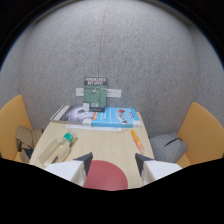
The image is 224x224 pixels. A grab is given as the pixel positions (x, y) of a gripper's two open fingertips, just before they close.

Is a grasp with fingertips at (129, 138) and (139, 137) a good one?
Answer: Yes

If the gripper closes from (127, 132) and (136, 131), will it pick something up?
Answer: No

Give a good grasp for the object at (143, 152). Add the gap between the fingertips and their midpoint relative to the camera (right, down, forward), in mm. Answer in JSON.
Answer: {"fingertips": [[132, 142], [140, 140]], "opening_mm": 42, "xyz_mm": [105, 125, 352]}

